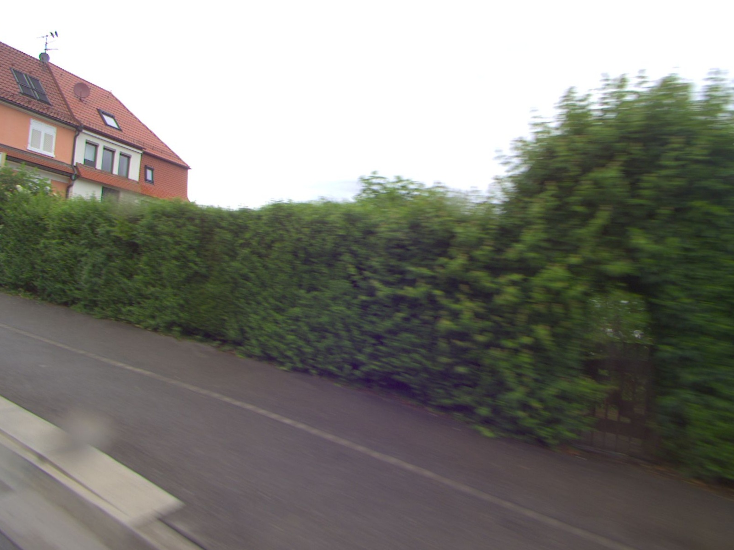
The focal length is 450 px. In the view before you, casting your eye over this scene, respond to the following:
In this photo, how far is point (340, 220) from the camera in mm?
6288

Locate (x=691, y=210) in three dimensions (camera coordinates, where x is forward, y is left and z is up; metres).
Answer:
(4.68, -3.21, 0.61)

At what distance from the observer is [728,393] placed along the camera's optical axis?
4510 mm

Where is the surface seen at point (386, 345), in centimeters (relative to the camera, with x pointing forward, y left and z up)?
(603, -25, -91)

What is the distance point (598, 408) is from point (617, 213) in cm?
238

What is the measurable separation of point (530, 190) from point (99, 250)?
7.96m

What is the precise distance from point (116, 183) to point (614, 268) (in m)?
32.2

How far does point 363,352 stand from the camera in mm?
6168

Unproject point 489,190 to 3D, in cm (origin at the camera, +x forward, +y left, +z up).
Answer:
(506, -133, 89)

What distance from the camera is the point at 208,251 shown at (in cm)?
758

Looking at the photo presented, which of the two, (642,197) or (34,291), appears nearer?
(642,197)

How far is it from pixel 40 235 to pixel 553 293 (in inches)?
415

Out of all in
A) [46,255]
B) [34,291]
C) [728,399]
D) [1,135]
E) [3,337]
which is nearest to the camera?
[728,399]

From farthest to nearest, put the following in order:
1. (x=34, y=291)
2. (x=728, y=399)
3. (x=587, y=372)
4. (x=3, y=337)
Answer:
(x=34, y=291)
(x=3, y=337)
(x=587, y=372)
(x=728, y=399)

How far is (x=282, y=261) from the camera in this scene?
672 cm

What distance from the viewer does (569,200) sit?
16.8 feet

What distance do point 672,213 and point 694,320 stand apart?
104 centimetres

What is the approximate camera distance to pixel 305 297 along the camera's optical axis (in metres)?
6.45

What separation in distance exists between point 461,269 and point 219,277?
13.3 ft

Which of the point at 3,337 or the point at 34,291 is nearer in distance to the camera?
the point at 3,337

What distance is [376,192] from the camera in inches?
286

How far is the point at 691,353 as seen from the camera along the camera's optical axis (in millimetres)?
4702

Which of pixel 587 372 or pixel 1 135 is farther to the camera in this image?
pixel 1 135
